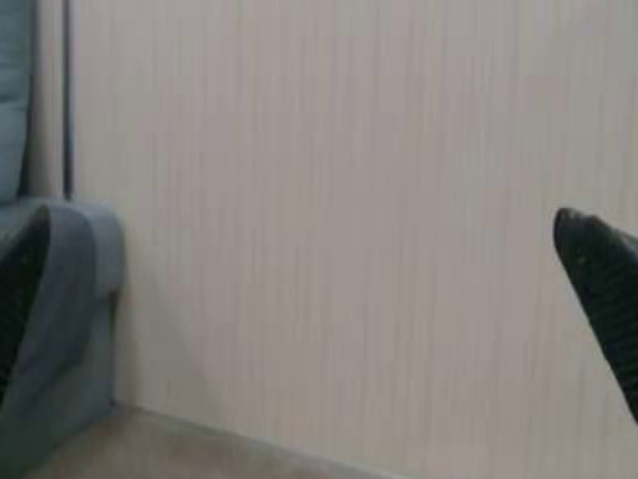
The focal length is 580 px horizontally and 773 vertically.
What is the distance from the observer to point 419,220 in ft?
2.938

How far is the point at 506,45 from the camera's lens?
0.821m

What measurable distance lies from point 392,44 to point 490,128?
165mm

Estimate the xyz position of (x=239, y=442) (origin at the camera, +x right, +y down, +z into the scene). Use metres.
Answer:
(-0.145, 0.270, 1.044)

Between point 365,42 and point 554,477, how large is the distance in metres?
0.543

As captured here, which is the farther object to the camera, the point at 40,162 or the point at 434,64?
the point at 40,162

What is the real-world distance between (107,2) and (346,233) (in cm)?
53.1

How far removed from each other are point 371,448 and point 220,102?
49.3cm

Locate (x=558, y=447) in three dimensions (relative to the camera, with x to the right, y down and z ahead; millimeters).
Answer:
(334, 219, 883)

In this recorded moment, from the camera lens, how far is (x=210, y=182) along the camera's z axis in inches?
39.17

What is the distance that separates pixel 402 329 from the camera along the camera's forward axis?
929 mm

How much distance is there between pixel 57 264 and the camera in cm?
87.1

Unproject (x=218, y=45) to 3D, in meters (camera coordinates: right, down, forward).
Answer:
(-0.171, -0.243, 0.951)

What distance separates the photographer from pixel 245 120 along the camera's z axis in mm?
957

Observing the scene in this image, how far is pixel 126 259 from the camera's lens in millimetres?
1073

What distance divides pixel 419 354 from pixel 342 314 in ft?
0.416

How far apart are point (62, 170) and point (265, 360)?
19.21 inches

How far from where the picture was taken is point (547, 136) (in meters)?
0.824

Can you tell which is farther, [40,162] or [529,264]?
[40,162]

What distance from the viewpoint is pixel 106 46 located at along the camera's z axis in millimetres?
1021
